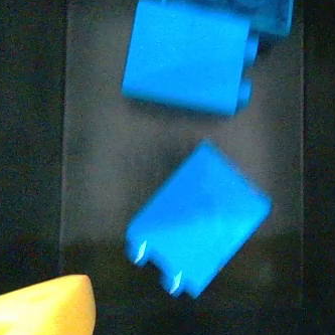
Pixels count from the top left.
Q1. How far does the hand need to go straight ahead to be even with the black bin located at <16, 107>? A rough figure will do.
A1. About 0.04 m

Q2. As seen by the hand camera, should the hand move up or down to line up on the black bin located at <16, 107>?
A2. Up

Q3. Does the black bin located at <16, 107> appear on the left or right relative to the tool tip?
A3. Left

